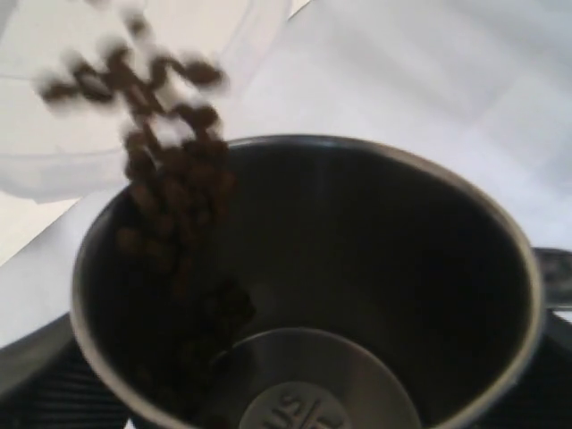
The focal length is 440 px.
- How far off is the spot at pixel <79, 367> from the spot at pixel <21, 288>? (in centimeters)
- about 42.5 cm
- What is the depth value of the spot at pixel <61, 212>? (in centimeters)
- about 45.6 cm
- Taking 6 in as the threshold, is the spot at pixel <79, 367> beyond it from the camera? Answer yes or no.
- no
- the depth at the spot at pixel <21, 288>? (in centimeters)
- about 43.6 cm
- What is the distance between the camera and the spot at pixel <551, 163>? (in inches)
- about 17.6 in
